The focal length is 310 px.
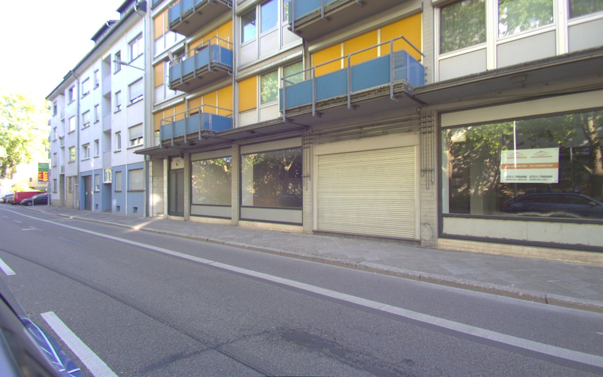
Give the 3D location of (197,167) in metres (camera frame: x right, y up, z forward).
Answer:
(-5.14, 0.99, 16.11)

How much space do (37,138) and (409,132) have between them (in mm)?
90680

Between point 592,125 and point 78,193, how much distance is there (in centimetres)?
3460

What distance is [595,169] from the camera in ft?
52.7

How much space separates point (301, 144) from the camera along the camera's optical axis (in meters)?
10.9

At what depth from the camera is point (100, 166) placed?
24802 millimetres

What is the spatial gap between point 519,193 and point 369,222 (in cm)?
1407

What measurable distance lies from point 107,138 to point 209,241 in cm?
1999

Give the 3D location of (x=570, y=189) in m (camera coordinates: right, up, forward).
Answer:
(14.63, -0.12, 16.76)

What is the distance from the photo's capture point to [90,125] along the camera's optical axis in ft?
87.6

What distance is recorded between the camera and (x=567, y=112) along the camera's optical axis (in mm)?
6249

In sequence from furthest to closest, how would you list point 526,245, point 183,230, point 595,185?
point 595,185, point 183,230, point 526,245

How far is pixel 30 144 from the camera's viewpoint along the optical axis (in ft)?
241

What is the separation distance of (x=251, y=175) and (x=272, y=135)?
2.71 meters

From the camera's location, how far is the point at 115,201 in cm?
2251

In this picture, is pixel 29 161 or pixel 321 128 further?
pixel 29 161

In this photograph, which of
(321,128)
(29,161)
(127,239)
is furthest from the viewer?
(29,161)

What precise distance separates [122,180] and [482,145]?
21402 millimetres

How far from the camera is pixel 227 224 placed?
44.8 ft

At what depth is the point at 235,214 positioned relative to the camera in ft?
43.0

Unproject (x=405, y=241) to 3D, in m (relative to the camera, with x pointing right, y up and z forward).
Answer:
(2.90, -1.40, 8.33)

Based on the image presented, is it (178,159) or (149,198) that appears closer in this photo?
(178,159)

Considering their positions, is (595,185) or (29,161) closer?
(595,185)
